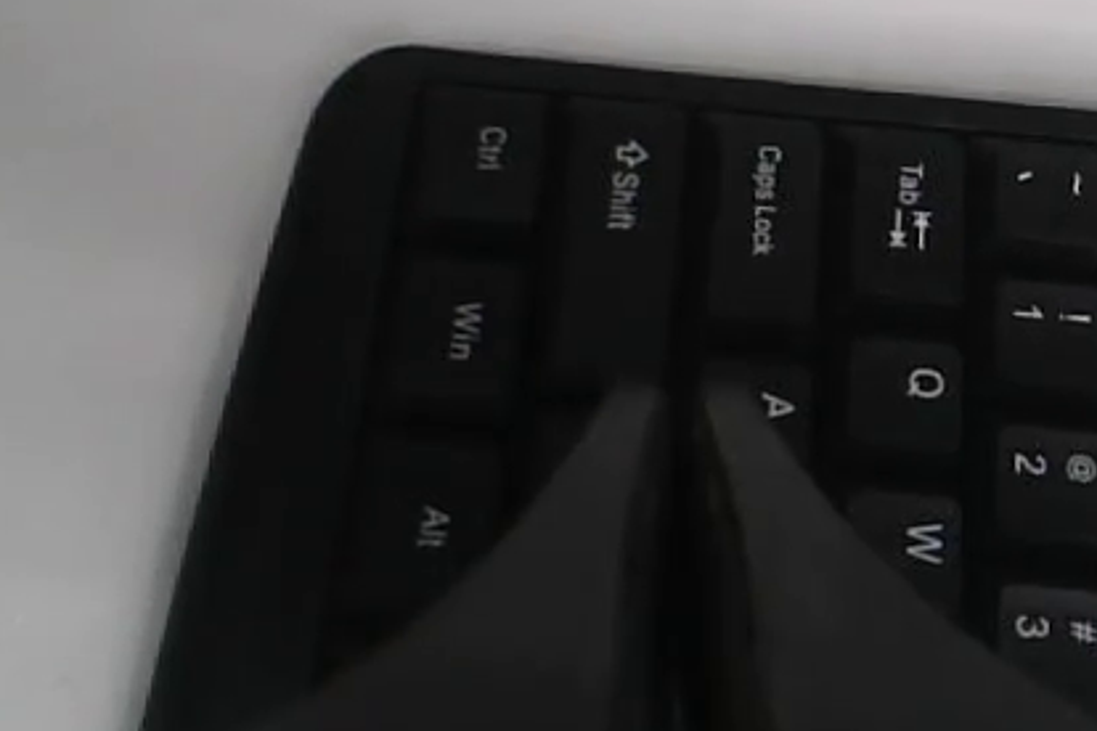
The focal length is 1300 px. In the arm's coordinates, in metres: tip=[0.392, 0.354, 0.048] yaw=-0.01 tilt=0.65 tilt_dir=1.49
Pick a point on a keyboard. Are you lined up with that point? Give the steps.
Keyboard: at (1029, 327)
Going straight down, the gripper lands at: (638, 558)
Error right in the picture: about 0.049 m
Error up in the picture: about 0.028 m
Picture right, in the arm's axes = (cos(yaw), sin(yaw)) = (cos(-0.01), sin(-0.01)) = (1.000, -0.010)
Picture up, in the arm's axes = (-sin(yaw), cos(yaw)) = (0.010, 1.000)
Move = error right * picture right + error up * picture up = 0.049 * (1.000, -0.010) + 0.028 * (0.010, 1.000) = (0.049, 0.028) m
Goal = tip + move = (0.392, 0.354) + (0.049, 0.028) = (0.441, 0.382) m
Length of the move = sqrt(0.049^2 + 0.028^2) = 0.056 m
Lined up (within 0.02 m)? 0.056 >= 0.02, so no
